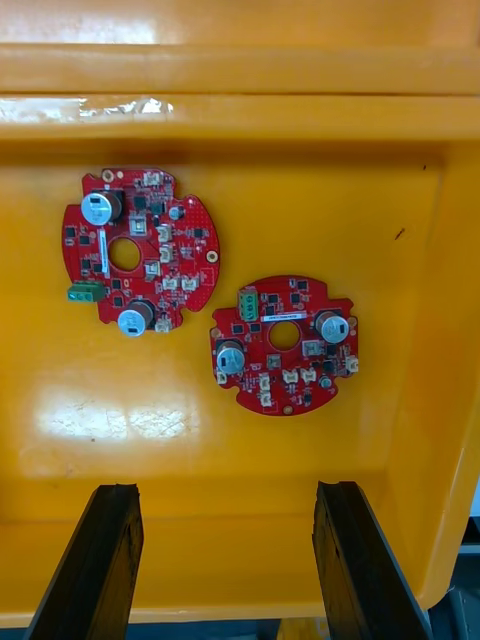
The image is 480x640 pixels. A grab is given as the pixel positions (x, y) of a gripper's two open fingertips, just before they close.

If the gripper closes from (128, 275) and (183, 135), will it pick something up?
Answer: No

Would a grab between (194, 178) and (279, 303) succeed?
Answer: No

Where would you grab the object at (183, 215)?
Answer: [[78, 203], [229, 215]]

